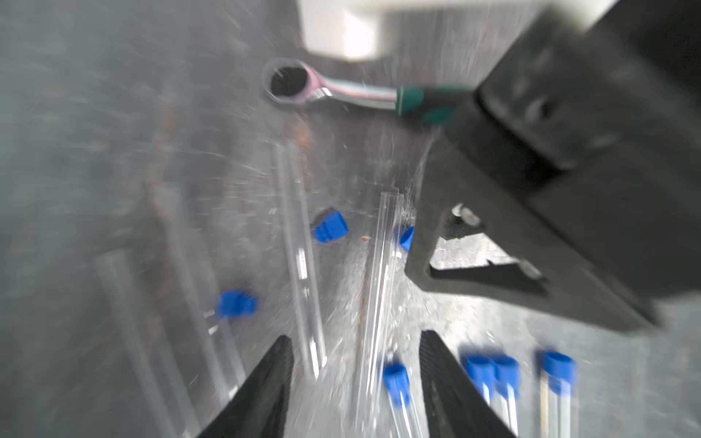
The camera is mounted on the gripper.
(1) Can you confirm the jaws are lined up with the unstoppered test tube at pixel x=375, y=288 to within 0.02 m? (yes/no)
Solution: No
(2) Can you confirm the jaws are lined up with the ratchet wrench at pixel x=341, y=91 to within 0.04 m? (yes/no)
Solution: No
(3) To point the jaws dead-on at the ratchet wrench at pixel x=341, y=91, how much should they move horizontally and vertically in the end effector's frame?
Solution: 0.008 m to the left and 0.082 m up
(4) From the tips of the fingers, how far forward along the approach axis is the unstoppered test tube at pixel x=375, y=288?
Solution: 0.066 m
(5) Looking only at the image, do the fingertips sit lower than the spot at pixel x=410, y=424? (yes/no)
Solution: No
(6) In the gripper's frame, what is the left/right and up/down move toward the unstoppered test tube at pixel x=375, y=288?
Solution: 0.015 m to the right and 0.031 m down
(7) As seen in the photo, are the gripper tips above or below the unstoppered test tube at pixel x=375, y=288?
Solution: Below
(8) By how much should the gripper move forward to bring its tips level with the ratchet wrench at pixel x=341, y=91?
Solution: 0.121 m
